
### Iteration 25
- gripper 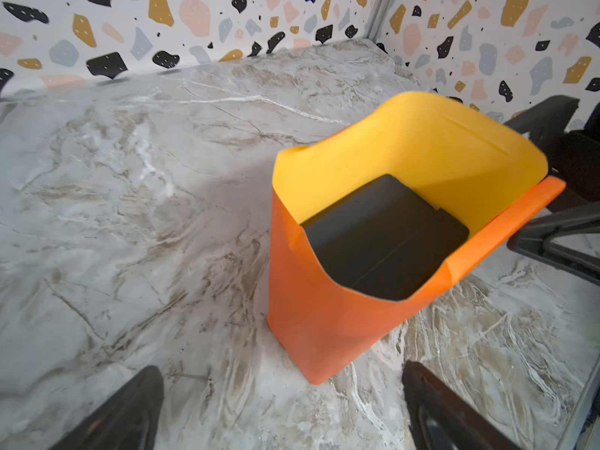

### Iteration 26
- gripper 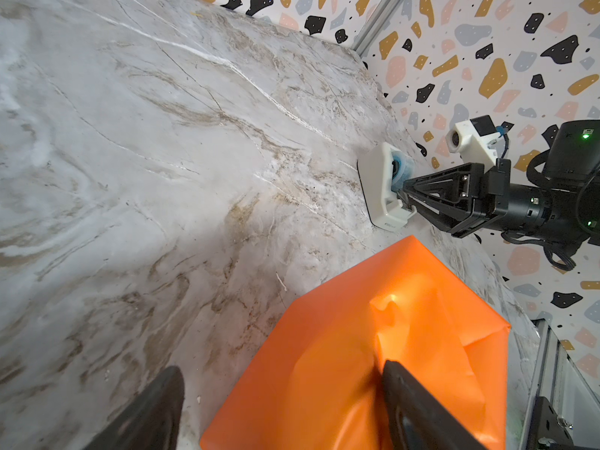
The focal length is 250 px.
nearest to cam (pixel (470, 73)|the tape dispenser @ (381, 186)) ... tape dispenser @ (381, 186)
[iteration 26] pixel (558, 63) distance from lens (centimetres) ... 48.1
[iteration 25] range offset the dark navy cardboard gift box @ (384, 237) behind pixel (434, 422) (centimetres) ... 10.5
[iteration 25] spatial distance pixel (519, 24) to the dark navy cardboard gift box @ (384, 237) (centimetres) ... 64.1
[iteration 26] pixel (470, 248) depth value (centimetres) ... 50.5
